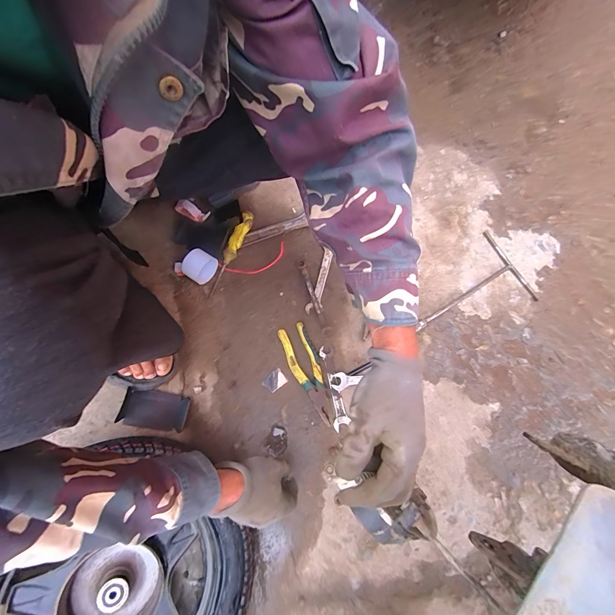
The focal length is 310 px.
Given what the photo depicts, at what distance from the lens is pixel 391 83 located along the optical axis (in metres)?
0.259

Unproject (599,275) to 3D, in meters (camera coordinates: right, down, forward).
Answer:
(0.616, -0.068, 0.654)

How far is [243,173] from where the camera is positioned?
0.414 meters

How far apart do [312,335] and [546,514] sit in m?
0.508

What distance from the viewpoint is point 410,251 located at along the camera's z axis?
32.0 cm

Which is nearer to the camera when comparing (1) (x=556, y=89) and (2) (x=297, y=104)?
(2) (x=297, y=104)

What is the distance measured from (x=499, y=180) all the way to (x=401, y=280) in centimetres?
59.9

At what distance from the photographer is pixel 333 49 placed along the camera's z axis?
0.231 meters

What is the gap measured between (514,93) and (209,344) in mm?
928

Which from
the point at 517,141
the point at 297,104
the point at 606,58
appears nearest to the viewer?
the point at 297,104

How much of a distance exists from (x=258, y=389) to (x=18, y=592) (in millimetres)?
387

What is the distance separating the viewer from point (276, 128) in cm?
28.7

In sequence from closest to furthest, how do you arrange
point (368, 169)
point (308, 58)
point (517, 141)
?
point (308, 58), point (368, 169), point (517, 141)

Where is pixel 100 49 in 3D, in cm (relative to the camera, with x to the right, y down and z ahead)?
(-9.9, -12.4, 14.9)

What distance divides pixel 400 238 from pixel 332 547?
20.35 inches

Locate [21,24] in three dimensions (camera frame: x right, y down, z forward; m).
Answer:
(-0.141, -0.139, 0.153)

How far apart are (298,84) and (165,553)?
59.9 cm

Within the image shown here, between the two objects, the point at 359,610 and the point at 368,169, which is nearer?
the point at 368,169

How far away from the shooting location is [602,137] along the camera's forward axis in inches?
30.60

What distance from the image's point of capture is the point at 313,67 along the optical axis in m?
0.239

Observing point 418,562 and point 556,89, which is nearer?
point 418,562

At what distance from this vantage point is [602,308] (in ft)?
2.083

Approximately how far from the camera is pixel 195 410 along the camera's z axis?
1.833ft
